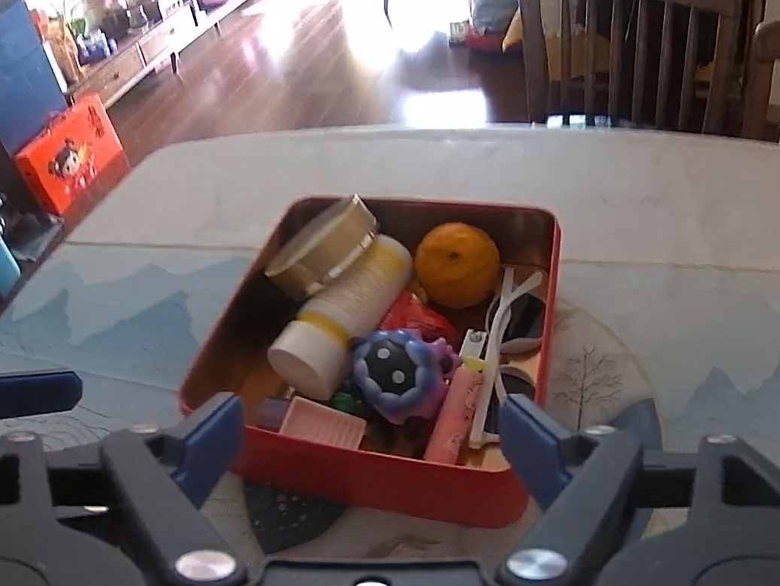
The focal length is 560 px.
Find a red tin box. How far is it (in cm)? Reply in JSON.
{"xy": [386, 479], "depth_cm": 24.4}
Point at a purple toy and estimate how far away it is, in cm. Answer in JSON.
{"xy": [401, 374], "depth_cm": 27.4}
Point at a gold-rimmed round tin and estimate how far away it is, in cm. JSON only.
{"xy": [322, 249], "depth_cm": 31.6}
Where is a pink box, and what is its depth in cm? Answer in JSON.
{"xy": [322, 423], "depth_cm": 29.0}
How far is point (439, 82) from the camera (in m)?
2.331
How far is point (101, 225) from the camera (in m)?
0.528
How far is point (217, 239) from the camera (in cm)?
46.9
